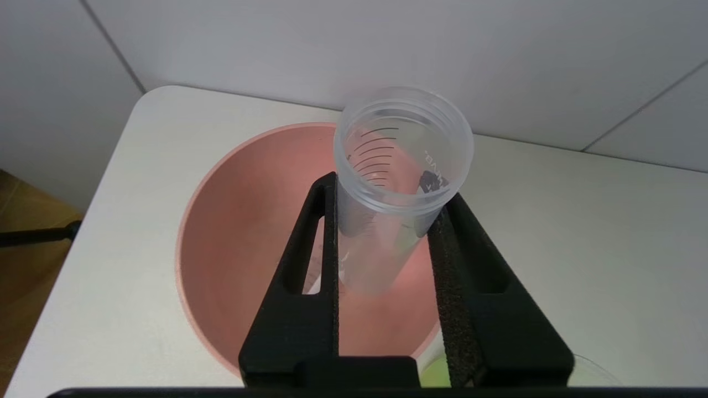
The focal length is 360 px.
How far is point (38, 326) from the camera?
238 mm

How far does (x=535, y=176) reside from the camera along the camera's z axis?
30.9 centimetres

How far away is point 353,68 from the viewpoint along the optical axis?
0.26 meters

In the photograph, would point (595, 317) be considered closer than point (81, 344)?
No

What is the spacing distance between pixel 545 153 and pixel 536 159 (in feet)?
0.04

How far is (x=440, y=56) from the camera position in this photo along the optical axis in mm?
241

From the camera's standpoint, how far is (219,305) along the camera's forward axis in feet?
0.64

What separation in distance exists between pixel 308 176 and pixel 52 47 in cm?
22.7

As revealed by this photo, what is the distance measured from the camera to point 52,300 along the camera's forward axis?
0.24 m

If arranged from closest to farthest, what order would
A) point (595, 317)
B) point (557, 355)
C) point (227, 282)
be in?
point (557, 355)
point (227, 282)
point (595, 317)

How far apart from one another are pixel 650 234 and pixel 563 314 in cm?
11.3

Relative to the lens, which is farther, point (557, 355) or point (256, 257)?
point (256, 257)

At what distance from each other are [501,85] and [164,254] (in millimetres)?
276

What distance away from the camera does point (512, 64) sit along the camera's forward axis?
23.8cm

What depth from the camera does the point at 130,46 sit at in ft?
0.86

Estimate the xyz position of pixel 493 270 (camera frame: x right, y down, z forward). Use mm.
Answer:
(34, 18, 85)

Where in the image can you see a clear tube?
(396, 182)

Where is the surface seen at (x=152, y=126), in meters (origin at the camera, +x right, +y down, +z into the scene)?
(-0.163, -0.058, 0.292)
